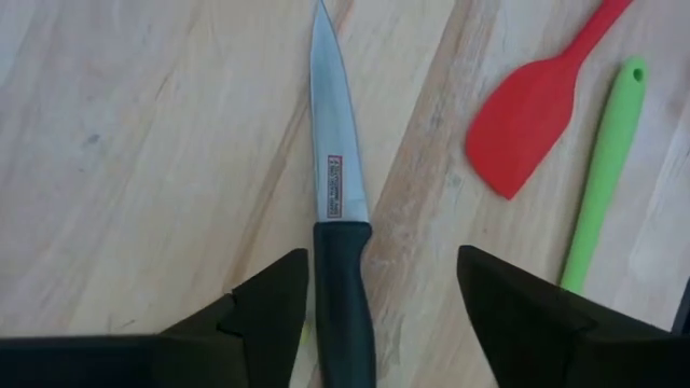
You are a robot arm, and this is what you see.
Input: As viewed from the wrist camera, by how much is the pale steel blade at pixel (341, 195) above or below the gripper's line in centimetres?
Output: up by 1.3cm
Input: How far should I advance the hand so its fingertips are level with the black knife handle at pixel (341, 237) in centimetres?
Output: 1.2cm
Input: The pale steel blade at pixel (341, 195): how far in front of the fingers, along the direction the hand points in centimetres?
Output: 2.2cm
